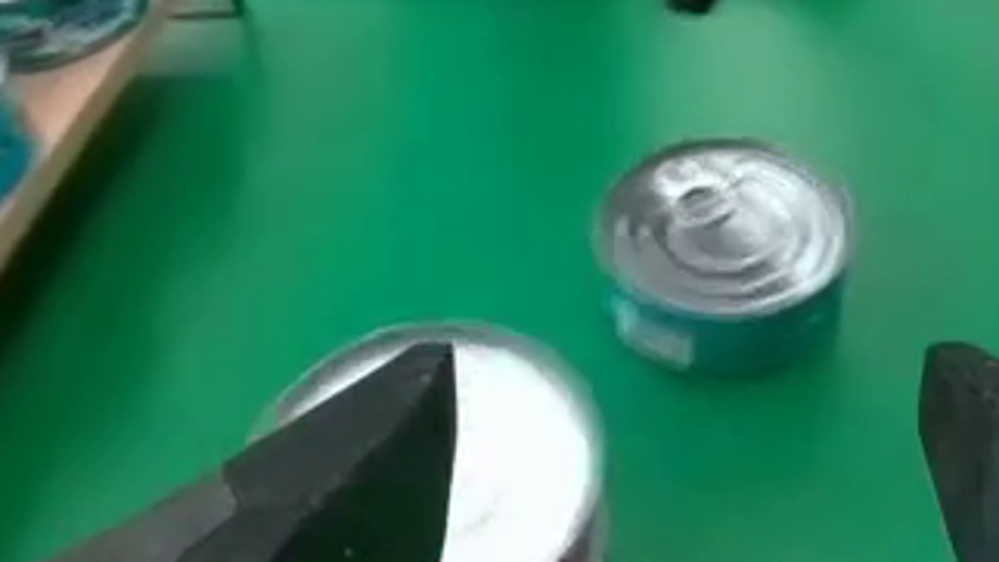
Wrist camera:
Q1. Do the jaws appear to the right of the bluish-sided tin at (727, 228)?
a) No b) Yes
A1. a

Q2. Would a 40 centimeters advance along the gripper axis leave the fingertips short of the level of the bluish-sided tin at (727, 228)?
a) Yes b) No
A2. b

